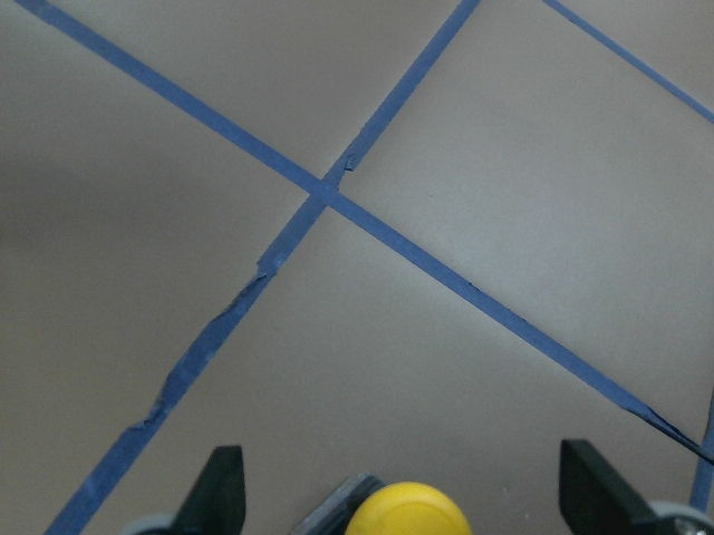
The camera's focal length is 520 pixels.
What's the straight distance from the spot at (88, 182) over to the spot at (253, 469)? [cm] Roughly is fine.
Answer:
approx. 14 cm
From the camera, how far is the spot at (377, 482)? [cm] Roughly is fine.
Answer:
approx. 22 cm
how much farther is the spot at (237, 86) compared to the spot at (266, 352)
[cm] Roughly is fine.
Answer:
approx. 4 cm
